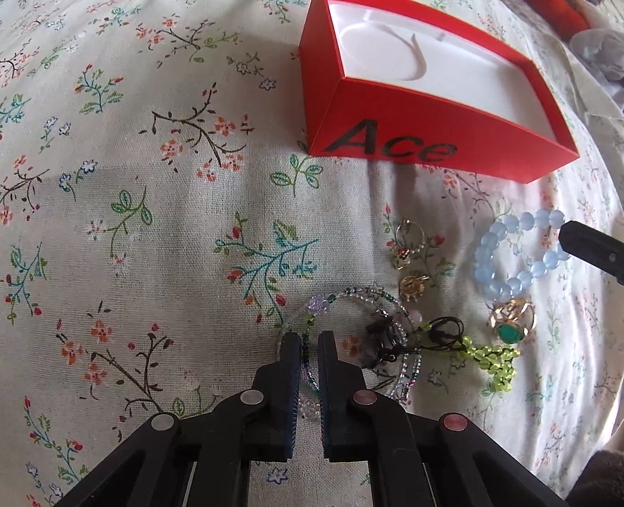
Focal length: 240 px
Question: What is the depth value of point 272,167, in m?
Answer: Estimated at 0.13 metres.

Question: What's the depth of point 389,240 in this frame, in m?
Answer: Depth: 0.15 metres.

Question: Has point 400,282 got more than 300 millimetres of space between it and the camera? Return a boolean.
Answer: False

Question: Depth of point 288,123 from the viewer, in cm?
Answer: Close to 14 centimetres.

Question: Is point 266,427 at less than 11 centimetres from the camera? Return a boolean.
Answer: True

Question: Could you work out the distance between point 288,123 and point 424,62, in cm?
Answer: About 9 centimetres.

